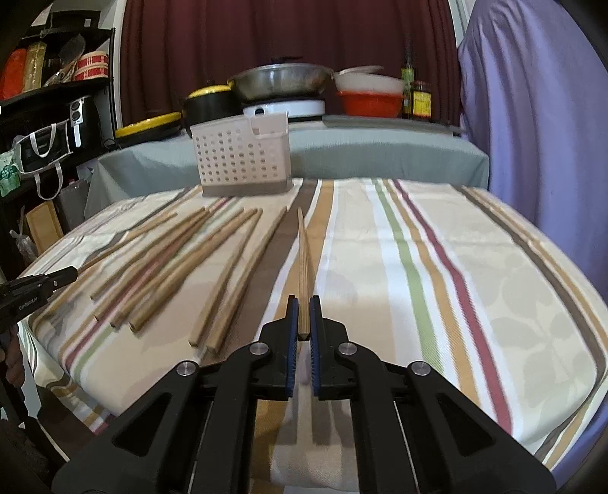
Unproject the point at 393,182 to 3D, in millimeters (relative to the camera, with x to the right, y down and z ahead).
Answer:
(175, -123, 425)

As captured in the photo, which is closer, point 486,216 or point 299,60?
point 486,216

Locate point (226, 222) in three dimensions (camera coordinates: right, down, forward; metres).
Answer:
(-0.108, -0.031, 0.309)

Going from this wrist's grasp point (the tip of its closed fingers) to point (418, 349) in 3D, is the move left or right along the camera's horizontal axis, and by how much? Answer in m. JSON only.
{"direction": "right", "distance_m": 0.071}

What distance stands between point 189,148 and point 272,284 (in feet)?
1.933

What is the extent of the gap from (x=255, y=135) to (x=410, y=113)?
0.493 meters

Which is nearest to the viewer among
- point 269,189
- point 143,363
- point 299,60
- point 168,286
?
point 143,363

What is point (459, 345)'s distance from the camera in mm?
120

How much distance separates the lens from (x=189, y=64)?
0.802 metres

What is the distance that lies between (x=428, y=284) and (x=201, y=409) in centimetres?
18.3

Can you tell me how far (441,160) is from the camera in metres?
0.457

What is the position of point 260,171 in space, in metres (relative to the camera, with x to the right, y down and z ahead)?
(-0.077, -0.128, 0.390)

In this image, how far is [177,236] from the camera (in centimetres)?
28.2

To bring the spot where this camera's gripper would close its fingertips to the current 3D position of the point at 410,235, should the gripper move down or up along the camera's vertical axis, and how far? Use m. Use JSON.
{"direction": "up", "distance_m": 0.049}

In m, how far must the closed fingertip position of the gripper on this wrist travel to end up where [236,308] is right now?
0.067

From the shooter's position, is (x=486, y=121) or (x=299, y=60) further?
(x=299, y=60)

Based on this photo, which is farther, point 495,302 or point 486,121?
point 486,121

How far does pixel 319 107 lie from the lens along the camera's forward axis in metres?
0.582

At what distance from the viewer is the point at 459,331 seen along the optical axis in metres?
0.130

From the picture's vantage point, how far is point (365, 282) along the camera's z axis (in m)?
0.187

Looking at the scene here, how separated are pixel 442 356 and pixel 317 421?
86 millimetres

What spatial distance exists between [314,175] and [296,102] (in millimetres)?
219

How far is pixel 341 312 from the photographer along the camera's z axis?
0.160 metres

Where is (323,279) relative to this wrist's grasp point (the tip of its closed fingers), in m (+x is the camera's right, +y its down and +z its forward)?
(0.014, -0.008, 0.065)

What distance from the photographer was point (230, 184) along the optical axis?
0.410 meters

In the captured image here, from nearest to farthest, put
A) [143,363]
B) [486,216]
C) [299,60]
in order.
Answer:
[143,363] → [486,216] → [299,60]

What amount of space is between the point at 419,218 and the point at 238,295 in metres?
0.247
